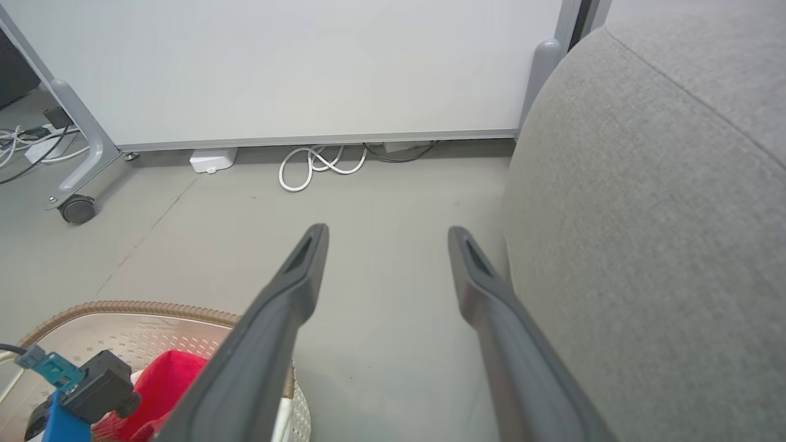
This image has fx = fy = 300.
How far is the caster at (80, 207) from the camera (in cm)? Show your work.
True size ≈ 6.8 cm
Opposite edges: (64, 219), (93, 199)
Apparent size = √((93 - 64)² + (219 - 199)²) = 35 px
Distance = focal length × true size / apparent size = 300 × 6.8 / 35 = 58.3 cm
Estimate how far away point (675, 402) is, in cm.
10.3
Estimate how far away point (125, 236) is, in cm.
58.8
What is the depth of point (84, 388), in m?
0.173
